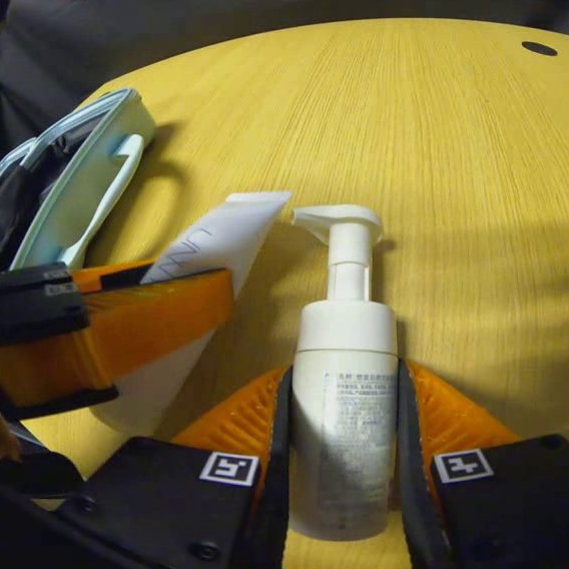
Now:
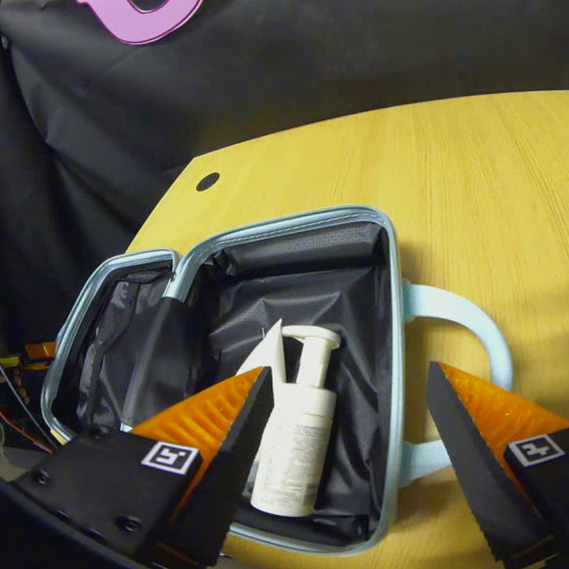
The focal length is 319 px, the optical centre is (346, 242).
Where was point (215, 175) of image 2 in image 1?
hidden
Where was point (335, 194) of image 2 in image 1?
[163, 101]
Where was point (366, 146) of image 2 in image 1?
[209, 66]
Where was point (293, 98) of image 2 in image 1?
[176, 33]
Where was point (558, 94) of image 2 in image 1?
[420, 21]
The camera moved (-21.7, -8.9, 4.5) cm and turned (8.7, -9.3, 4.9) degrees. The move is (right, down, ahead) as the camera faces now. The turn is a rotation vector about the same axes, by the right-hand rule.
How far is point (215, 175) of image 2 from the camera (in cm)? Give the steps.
Same point in image 1: hidden, so can't triangulate
Depth by eye: about 59.1 cm
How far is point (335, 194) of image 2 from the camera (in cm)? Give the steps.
Same point in image 1: (163, 101)
Lens distortion: too large to triangulate
Depth by eye: about 41.7 cm
